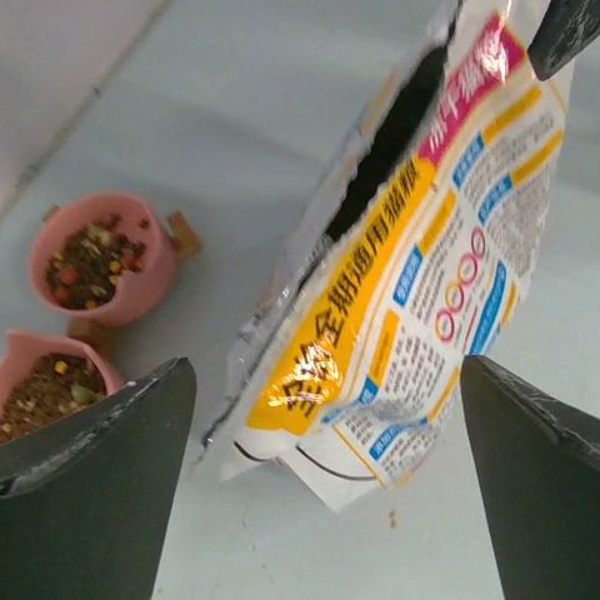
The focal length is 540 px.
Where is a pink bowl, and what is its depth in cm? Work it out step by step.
Position in the image: (141, 290)
Edge pixels: (35, 290), (166, 234)
Size in the image = √((166 - 35)² + (290 - 234)²) = 142 px
True size ≈ 13.0 cm
Distance = focal length × true size / size in the image = 540 × 13.0 / 142 = 49.4 cm
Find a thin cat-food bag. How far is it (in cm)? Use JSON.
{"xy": [399, 284], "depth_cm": 27.6}
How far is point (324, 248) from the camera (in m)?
0.215
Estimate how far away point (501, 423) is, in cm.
11.4
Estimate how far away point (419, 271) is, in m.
0.285
